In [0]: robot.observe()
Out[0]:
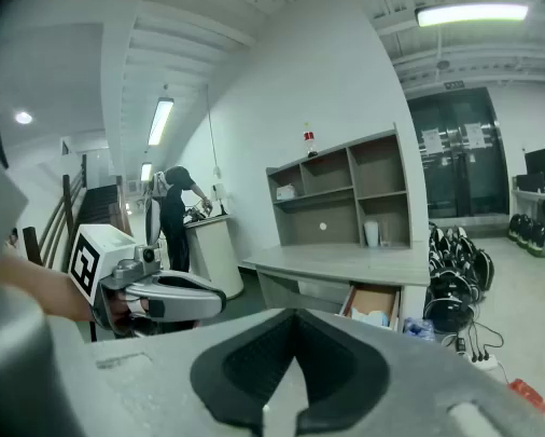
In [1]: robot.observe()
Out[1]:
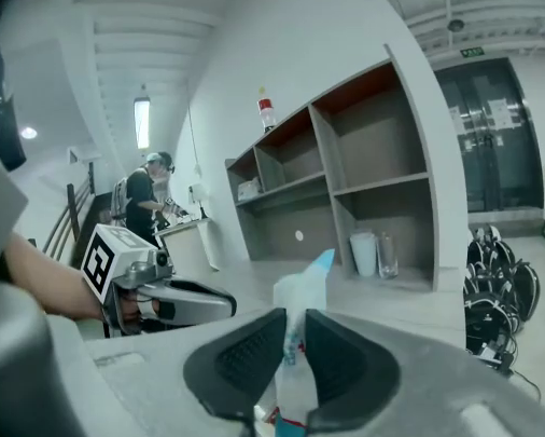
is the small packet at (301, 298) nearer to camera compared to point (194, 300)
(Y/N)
Y
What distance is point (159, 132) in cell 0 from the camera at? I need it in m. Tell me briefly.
Depth: 2.17 meters.
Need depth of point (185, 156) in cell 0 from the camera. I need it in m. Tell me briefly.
2.80 meters, roughly.
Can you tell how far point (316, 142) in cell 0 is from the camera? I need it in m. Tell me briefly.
It's roughly 1.01 meters from the lens.
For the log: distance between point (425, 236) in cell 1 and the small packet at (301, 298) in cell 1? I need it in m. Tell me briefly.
That's roughly 0.48 meters.
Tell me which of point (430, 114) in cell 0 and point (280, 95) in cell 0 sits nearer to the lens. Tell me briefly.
Looks like point (280, 95) in cell 0.
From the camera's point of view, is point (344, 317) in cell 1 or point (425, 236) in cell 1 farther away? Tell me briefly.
Farther: point (425, 236) in cell 1
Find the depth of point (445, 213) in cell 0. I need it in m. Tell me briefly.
I'd estimate 1.99 meters.
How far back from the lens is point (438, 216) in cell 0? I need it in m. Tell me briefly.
Estimated at 2.10 meters.
